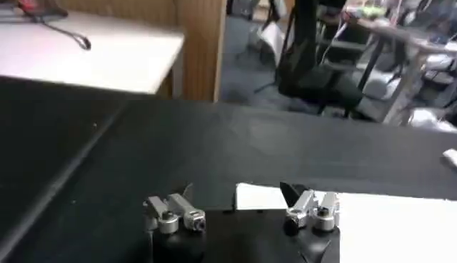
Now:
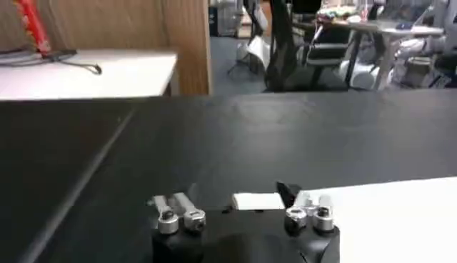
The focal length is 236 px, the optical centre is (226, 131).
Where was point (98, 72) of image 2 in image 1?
[87, 47]
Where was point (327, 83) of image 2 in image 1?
[342, 91]
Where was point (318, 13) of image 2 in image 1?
[344, 9]
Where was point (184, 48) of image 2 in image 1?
[193, 28]
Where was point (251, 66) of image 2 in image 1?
[262, 55]
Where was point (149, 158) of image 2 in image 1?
[121, 204]
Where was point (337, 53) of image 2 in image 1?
[354, 54]
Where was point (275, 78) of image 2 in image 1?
[288, 76]
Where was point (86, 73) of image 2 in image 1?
[73, 45]
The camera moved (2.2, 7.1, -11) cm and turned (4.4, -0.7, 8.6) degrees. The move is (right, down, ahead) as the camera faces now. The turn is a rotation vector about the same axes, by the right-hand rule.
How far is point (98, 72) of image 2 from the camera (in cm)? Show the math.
Match in image 1: (87, 47)
Lens distortion: small
Without the rotation = (87, 47) rotated by (-4.4, 0.7, -8.6) degrees = (84, 88)
Shift in y = 88 - 72 = 16 px
Pixels from centre = 88 - 131 = -43 px
Depth = (focal length * move down - pixels from centre * move ahead) / shift = (236 * 7.1 - (-43) * (-11)) / 16 = (1675.6 - 473) / 16 = 1202.6 / 16 = 75.2 cm
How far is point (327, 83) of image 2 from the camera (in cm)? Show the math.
Match in image 1: (342, 91)
Lens distortion: small
Without the rotation = (342, 91) rotated by (-4.4, 0.7, -8.6) degrees = (338, 92)
Shift in x = 338 - 327 = 11 px
Pixels from centre = 338 - 226 = 112 px
Depth = (focal length * move right - pixels from centre * move ahead) / shift = (236 * 2.2 - 112 * (-11)) / 11 = (519.2 - (-1232)) / 11 = 1751.2 / 11 = 159.2 cm
